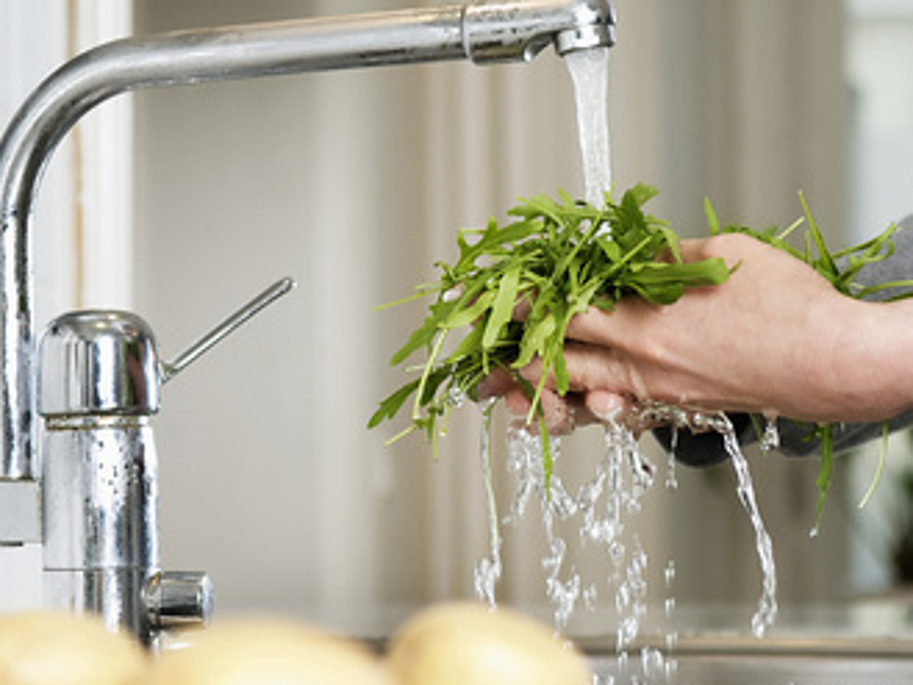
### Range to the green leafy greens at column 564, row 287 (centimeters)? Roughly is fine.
Around 120 cm

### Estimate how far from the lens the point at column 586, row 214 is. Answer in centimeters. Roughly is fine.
Around 120 cm

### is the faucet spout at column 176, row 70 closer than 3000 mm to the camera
Yes

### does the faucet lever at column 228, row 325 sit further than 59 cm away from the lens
Yes

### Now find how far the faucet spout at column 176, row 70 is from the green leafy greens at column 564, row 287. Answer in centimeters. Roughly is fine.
Around 23 cm

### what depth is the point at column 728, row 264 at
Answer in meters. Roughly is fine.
Around 1.19 m

